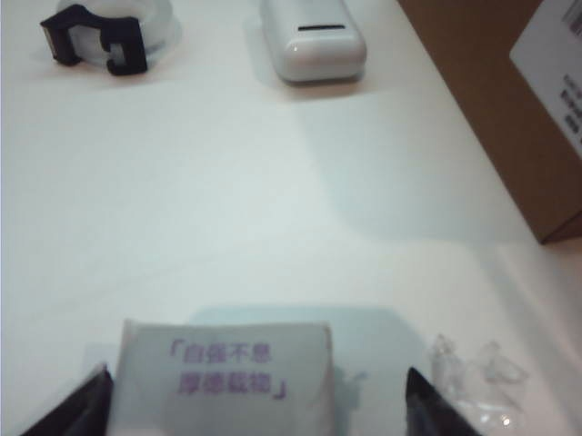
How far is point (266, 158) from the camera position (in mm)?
175

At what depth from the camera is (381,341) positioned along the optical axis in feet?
0.458

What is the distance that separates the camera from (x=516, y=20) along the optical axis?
156 mm

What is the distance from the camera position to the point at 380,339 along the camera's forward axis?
14.0 centimetres

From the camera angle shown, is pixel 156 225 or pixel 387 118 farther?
pixel 387 118

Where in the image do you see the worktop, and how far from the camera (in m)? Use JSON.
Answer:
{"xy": [228, 219], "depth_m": 0.157}

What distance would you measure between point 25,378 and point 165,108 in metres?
0.115

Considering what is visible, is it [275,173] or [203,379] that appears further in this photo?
[275,173]

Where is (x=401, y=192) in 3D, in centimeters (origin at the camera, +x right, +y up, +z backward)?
(4.3, 1.1, -17.3)

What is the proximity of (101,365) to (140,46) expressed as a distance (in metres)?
0.132

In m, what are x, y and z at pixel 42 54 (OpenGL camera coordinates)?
(-0.119, 0.076, -0.191)

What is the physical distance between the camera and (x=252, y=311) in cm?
14.0

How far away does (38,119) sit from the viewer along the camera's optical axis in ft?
0.564

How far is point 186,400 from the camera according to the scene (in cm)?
9.2

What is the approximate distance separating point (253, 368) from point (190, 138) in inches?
4.37

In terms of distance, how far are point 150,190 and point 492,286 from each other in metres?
0.135

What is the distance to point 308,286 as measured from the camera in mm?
147
